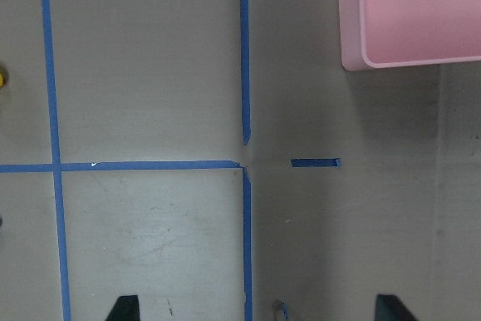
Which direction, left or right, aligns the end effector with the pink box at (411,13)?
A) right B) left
A
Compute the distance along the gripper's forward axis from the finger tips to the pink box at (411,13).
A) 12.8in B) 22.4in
A
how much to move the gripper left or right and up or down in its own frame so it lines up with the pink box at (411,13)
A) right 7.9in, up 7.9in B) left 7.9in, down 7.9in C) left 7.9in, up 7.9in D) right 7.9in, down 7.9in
A
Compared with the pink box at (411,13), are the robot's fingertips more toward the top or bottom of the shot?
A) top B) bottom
B
